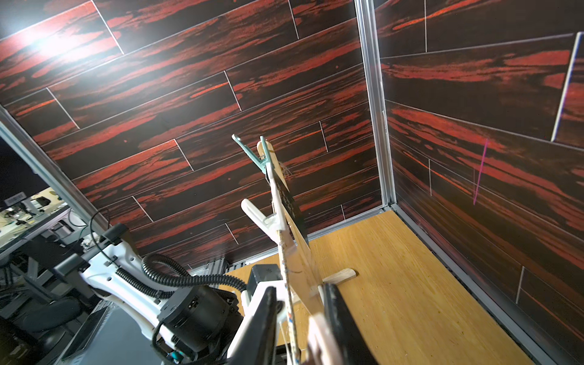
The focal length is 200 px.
Operator: Could you check which is nearer to the camera, point x=358, y=162 or point x=234, y=262?
Robot: point x=358, y=162
Operator: Could you check which is nearer to the camera, point x=181, y=288 or point x=472, y=39?
Robot: point x=181, y=288
Operator: Could you check which is nearer to the camera, point x=291, y=36 or point x=112, y=334?
Robot: point x=291, y=36
Operator: how far is it point x=92, y=36 to point x=112, y=334
Spell it out.
Robot: eighty-nine centimetres
Operator: What's the depth of point x=92, y=36 in this frame? Spell it out.
Robot: fifty-three centimetres
